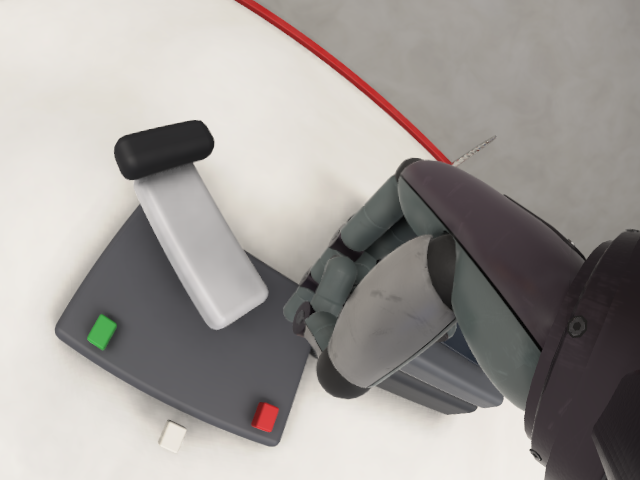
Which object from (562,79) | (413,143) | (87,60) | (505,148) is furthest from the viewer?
(505,148)

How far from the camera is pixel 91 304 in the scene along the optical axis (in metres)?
0.196

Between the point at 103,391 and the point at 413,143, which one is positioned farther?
the point at 413,143

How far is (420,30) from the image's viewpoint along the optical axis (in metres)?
1.962

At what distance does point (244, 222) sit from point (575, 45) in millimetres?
2778

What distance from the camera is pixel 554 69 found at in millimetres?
1772

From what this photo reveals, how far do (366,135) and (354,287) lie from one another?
18.36 inches

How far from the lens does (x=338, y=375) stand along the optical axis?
0.330ft

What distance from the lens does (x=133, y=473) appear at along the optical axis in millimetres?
175

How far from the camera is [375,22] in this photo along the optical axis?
2015 millimetres

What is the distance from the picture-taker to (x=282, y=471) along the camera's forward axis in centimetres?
24.5

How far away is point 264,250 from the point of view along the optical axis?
1.111 ft

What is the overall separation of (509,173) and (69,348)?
3244 millimetres

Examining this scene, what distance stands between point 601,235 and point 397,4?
3284 millimetres

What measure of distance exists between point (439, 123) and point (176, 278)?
9.039ft

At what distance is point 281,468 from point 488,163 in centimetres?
303.1

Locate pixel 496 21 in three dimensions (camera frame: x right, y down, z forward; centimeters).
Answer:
(129.1, -159.9, 169.9)

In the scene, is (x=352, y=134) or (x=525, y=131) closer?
(x=352, y=134)

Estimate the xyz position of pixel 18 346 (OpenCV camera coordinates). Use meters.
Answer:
(-0.238, 0.084, 0.161)

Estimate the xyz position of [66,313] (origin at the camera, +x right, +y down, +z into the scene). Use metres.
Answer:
(-0.189, 0.055, 0.181)

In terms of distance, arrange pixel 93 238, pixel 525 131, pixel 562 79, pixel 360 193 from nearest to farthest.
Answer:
pixel 93 238
pixel 360 193
pixel 562 79
pixel 525 131

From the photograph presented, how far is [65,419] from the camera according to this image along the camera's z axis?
16.3cm

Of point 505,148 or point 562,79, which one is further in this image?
point 505,148
